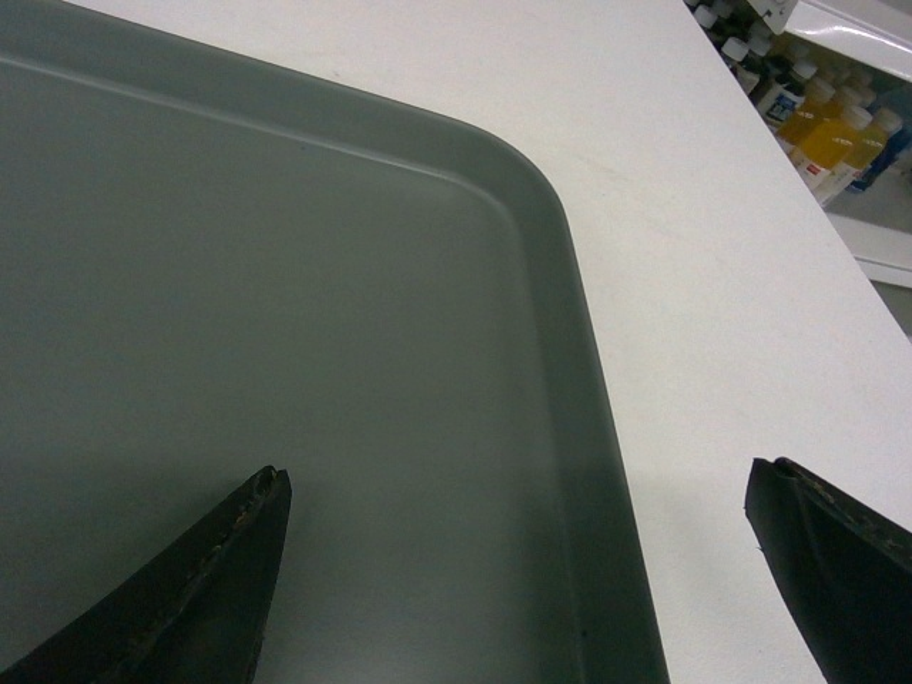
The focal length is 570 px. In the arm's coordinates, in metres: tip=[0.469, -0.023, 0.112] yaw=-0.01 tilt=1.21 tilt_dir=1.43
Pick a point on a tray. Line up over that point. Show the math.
Tray: at (267, 264)
Spot straight below the gripper: (460, 535)
Gap right in the picture ≈ -0.055 m
Gap up in the picture ≈ 0.063 m
Picture right, in the arm's axes = (cos(yaw), sin(yaw)) = (cos(-0.01), sin(-0.01)) = (1.000, -0.010)
Picture up, in the arm's axes = (-sin(yaw), cos(yaw)) = (0.010, 1.000)
Move = gap right × picture right + gap up × picture up = -0.055 × (1.000, -0.010) + 0.063 × (0.010, 1.000) = (-0.054, 0.064) m
Goal = tip + move = (0.469, -0.023) + (-0.054, 0.064) = (0.415, 0.041) m
Length of the move = √((-0.054)² + 0.064²) = 0.084 m
Lined up already (within 0.02 m)? 0.084 ≥ 0.02, so no
